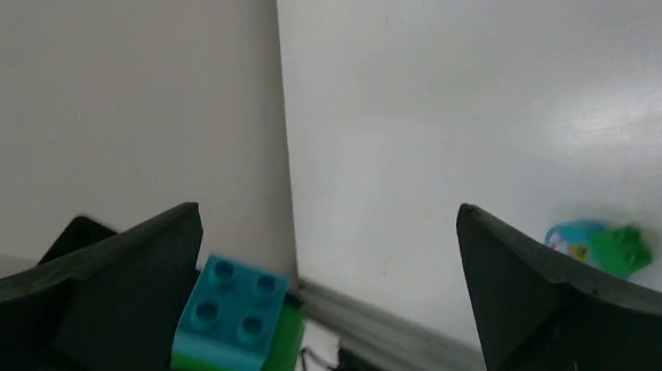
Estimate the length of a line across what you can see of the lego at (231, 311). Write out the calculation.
Physical span ≈ 3.6 cm
Opposite edges: (215, 366), (245, 266)
Apparent span = sqrt((245 - 215)^2 + (366 - 266)^2) = 104 px
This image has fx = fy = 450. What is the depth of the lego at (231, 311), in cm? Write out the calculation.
Distance = focal length * physical span / apparent span = 450 * 3.6 / 104 = 15.6 cm
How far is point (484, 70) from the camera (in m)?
0.436
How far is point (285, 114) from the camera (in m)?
0.812
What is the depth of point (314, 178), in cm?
73.8
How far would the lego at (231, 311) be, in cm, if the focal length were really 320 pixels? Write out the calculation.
Distance = focal length * physical span / apparent span = 320 * 3.6 / 104 = 11.1 cm
